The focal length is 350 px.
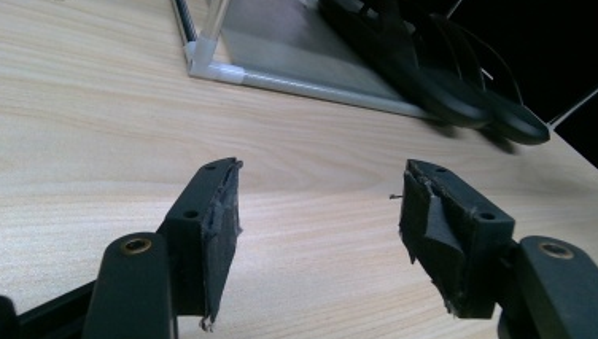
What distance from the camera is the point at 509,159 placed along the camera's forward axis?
0.382m

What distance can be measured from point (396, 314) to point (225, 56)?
0.649 ft

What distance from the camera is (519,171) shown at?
1.219ft

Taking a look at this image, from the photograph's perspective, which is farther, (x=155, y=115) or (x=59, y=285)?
(x=155, y=115)

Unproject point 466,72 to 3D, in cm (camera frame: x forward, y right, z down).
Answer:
(39.0, 18.8, -10.9)

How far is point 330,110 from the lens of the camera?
0.273 metres

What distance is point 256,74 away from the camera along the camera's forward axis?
239 mm

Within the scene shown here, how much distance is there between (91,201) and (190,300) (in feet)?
0.277

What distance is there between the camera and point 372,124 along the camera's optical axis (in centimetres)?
28.9

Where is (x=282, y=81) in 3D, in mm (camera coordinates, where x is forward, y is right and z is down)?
(251, -12, -63)

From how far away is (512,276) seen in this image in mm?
69

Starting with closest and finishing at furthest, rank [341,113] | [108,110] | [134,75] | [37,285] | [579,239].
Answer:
[37,285], [108,110], [134,75], [341,113], [579,239]

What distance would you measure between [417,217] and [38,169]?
13.9 centimetres

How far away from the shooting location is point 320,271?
15.9 centimetres

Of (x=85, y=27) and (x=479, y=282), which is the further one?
(x=85, y=27)

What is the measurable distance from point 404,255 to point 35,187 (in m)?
0.176

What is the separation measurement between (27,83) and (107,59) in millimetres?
47

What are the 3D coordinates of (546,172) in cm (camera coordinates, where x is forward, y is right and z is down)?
(41.2, 29.3, 0.4)

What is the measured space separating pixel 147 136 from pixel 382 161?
16.1 centimetres

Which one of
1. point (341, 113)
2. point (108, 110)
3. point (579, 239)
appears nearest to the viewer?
point (108, 110)

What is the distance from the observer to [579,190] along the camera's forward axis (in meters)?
0.423

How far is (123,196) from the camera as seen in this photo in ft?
0.458
